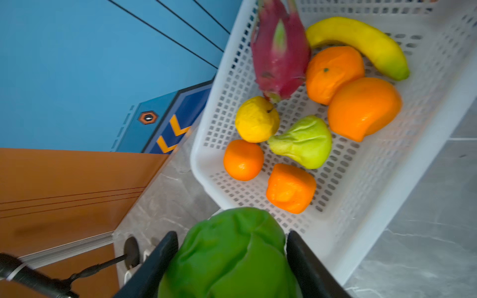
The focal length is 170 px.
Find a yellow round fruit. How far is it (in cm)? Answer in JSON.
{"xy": [256, 120], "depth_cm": 26.5}
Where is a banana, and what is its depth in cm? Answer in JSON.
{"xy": [361, 44], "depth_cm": 21.9}
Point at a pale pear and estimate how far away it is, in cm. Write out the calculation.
Position in the image: (302, 142)
Endpoints: (292, 126), (317, 168)
Span in the image = sqrt((317 - 292)^2 + (168 - 126)^2) = 49 px
True span ≈ 6.5 cm
Distance = focal length * true span / span in the image = 170 * 6.5 / 49 = 22.6 cm
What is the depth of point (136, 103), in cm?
37.7
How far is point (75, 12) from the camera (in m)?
0.229
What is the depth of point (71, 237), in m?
0.689
